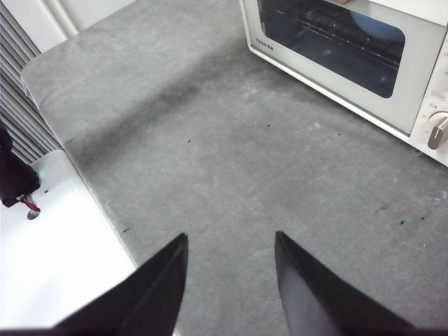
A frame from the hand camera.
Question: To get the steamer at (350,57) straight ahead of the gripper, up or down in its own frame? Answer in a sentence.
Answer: In the gripper's own frame, the vertical direction toward the steamer at (350,57) is up.

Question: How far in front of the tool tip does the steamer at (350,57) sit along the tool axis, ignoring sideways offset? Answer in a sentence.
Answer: I'd say 279 mm.

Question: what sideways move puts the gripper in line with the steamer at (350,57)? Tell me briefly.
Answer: 138 mm right to line up with the steamer at (350,57).

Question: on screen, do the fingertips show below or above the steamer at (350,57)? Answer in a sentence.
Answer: In the photo, the fingertips are below the steamer at (350,57).

